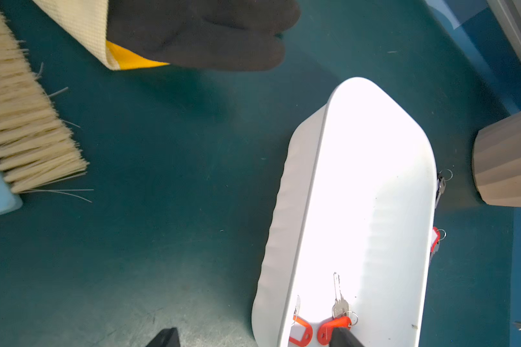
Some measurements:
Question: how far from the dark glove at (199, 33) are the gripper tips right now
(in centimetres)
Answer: About 16.8 centimetres.

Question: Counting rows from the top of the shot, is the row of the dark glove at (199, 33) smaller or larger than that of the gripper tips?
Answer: Smaller.

